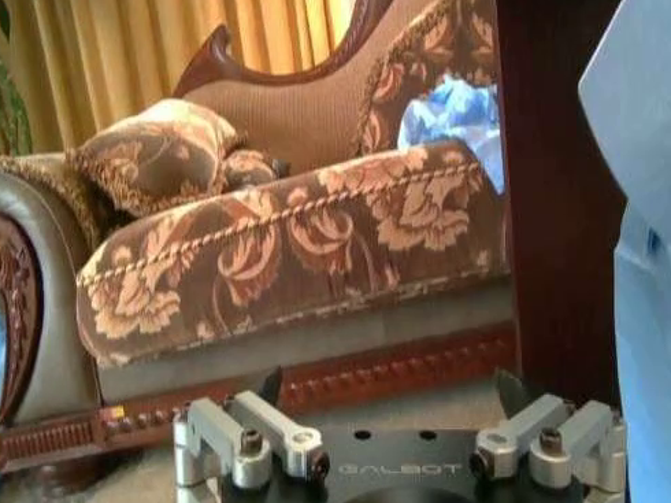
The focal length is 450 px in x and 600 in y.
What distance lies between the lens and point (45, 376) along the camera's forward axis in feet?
3.44

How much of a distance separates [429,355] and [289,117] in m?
1.03

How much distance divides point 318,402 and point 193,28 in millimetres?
2116

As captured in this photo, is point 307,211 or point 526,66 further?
point 307,211

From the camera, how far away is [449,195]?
2.903 ft

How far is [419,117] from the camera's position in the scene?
4.109 ft

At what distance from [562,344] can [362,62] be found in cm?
138.0

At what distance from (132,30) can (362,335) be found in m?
2.30

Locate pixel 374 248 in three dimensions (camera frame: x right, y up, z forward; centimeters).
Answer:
(7.9, 0.5, 89.6)

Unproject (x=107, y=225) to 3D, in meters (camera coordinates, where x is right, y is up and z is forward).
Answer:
(-0.538, 0.047, 1.080)

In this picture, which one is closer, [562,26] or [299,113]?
[562,26]

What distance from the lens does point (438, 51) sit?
4.837 feet

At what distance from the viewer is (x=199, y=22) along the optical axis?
254.9 centimetres

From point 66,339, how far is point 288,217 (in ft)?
1.81

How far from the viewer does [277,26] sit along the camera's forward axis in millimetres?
2507

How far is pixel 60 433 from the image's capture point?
106.4 cm

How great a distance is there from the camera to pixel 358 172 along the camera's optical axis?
934mm

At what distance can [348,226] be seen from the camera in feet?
2.95

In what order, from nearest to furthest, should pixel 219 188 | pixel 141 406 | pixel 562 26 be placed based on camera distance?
1. pixel 562 26
2. pixel 141 406
3. pixel 219 188

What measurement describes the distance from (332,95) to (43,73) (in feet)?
6.24

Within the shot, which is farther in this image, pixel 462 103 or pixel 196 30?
pixel 196 30

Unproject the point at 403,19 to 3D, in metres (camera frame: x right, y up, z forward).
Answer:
(0.272, 0.697, 1.750)

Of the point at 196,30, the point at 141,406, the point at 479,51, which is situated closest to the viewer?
the point at 141,406
